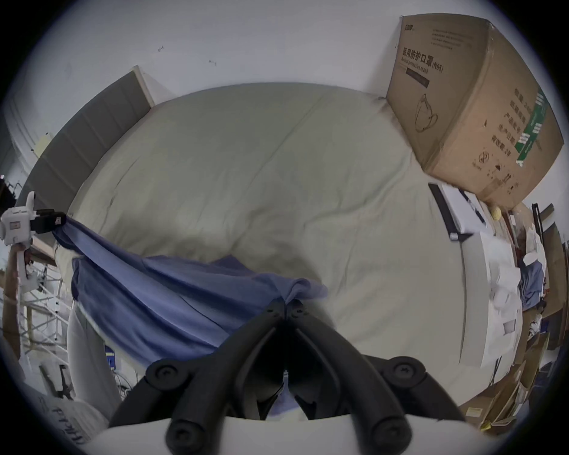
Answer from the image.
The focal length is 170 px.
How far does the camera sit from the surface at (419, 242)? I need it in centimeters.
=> It's roughly 26.4 centimeters from the lens.
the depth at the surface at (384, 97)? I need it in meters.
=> Depth: 0.614 meters.
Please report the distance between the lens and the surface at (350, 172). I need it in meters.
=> Roughly 0.343 meters from the viewpoint.
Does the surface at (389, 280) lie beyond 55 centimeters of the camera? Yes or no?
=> No
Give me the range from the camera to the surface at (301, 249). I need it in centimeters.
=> Maybe 26.8 centimeters.
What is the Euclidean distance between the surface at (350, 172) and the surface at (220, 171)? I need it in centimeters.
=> They're about 28.6 centimeters apart.
